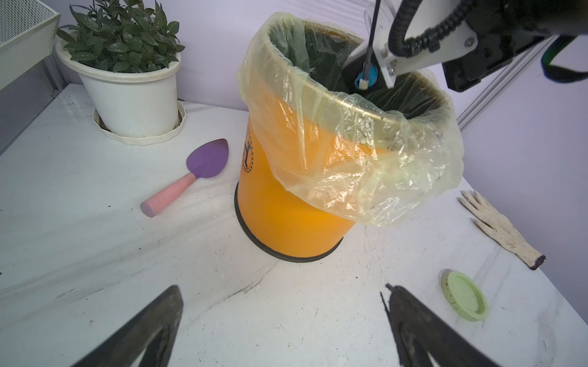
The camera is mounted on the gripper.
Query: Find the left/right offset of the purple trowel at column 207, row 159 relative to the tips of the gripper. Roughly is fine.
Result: Should be 167 mm to the left.
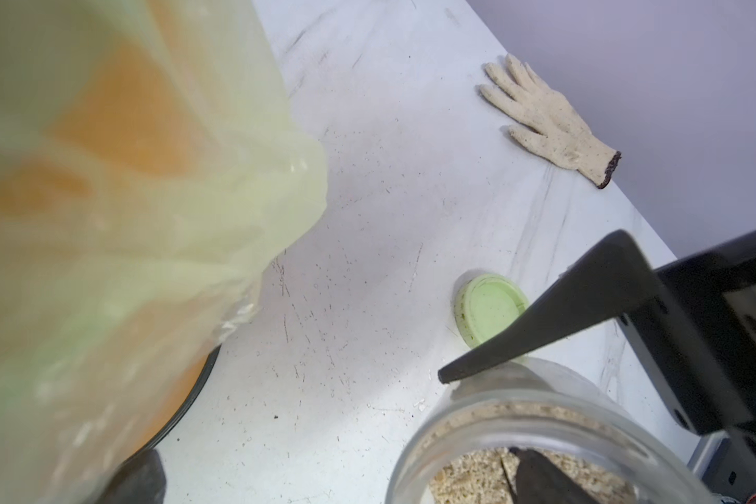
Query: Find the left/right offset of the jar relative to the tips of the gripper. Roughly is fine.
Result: Should be 55 mm to the right.
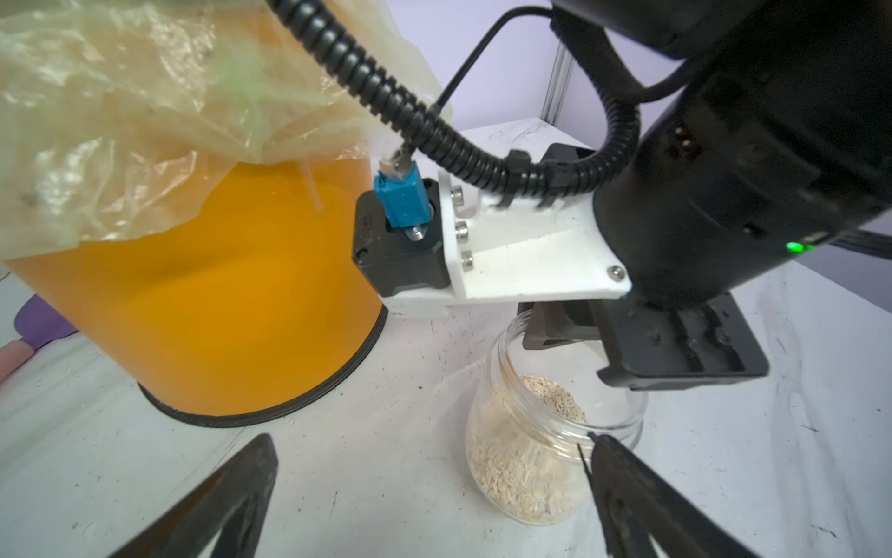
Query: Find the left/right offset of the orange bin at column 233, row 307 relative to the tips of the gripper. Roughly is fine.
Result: Should be 113 mm to the left.
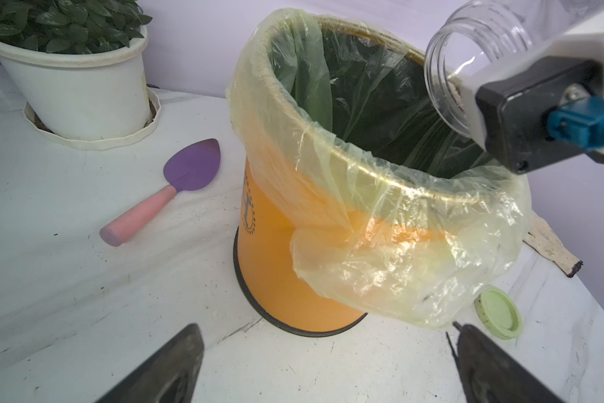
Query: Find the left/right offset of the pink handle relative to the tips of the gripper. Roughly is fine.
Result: Should be 245 mm to the left.
